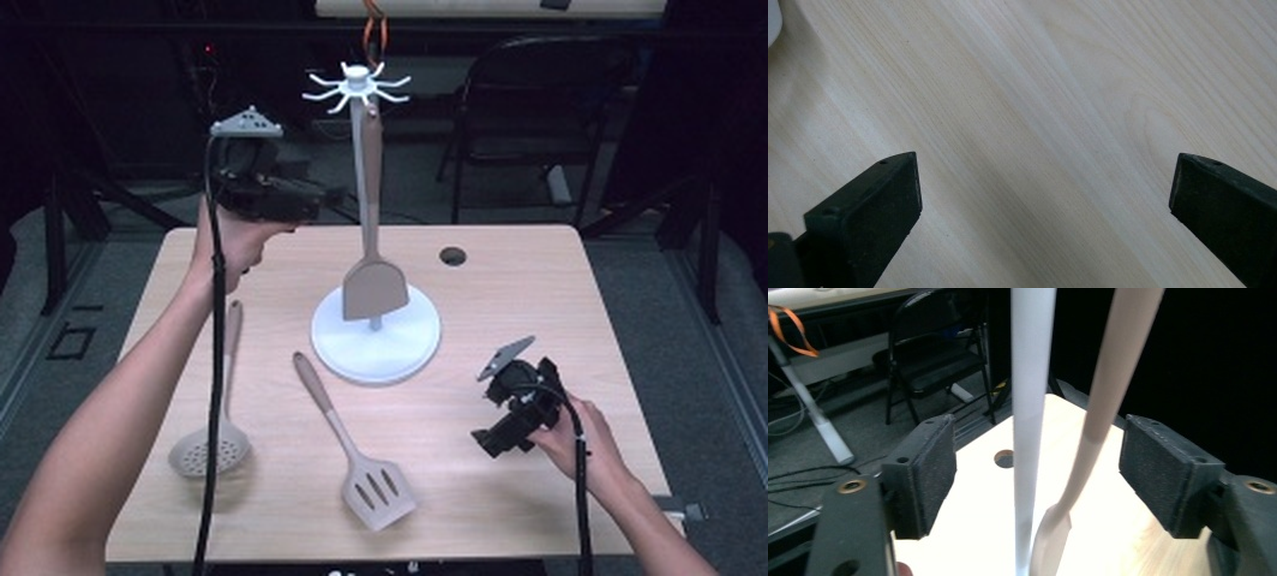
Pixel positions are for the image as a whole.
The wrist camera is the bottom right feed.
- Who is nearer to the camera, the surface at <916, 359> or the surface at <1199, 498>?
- the surface at <1199, 498>
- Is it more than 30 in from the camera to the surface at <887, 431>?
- yes
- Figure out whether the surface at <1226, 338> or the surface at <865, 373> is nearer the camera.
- the surface at <1226, 338>
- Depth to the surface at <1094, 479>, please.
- 19.7 in
